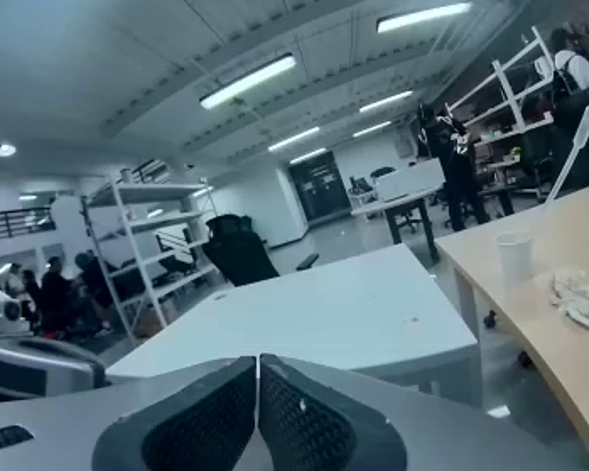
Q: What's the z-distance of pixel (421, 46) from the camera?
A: About 11.6 feet.
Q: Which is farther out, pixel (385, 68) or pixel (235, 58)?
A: Pixel (385, 68).
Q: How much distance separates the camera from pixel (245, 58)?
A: About 8.8 feet.
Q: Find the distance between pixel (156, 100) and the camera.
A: About 8.3 feet.
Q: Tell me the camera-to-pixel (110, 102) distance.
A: About 7.6 feet.
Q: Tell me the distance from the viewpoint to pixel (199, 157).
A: About 15.5 feet.
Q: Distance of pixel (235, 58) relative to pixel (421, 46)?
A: About 10.6 feet.
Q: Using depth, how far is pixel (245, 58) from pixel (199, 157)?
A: About 8.2 feet.
